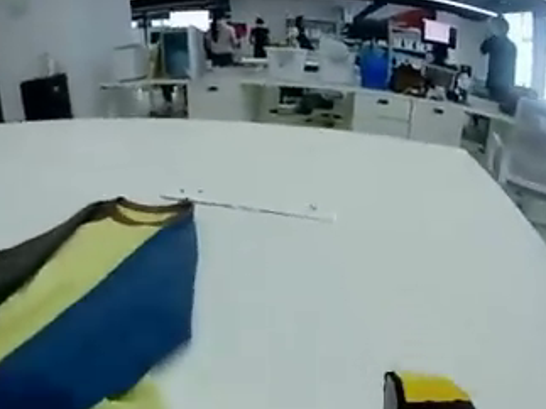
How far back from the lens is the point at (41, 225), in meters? 0.492 m or so.
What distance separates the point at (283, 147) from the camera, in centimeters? About 89.7 cm from the camera.
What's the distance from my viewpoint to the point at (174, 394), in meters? It's roughly 0.259 m from the lens.
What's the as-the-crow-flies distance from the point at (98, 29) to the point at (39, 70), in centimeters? Roughly 64.7 cm.
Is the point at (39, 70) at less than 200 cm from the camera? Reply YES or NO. NO.
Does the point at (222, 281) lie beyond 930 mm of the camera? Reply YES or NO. NO.
